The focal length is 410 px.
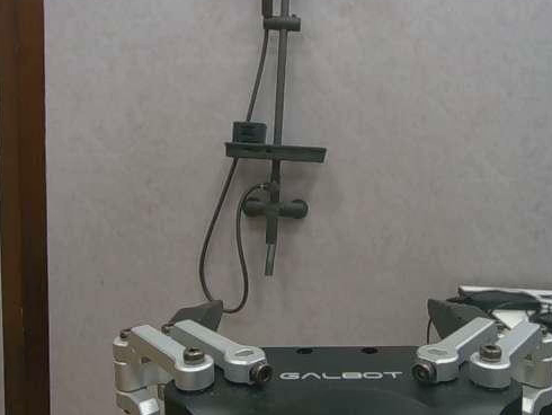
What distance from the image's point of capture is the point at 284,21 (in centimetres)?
108.5

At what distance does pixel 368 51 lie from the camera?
1140 millimetres

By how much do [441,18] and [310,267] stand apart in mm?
811

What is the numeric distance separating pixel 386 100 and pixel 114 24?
81.2 cm

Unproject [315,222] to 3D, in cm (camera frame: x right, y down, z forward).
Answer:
(11.9, 4.4, 120.4)

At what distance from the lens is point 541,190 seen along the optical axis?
1158mm

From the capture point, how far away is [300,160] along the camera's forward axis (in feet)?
3.62

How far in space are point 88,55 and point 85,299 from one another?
722mm

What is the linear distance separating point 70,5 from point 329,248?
3.362ft

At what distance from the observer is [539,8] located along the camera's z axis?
1103mm

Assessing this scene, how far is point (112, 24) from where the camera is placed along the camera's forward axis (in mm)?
1165

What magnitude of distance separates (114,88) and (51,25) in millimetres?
226

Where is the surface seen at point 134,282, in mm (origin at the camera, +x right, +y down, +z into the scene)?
(-425, 225, 1251)

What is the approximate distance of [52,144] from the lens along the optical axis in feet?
3.80

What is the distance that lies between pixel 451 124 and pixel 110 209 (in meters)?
1.03

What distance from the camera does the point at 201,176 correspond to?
1204mm

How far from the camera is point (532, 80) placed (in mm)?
1126

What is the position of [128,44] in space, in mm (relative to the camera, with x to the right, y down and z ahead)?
(-421, -468, 1169)
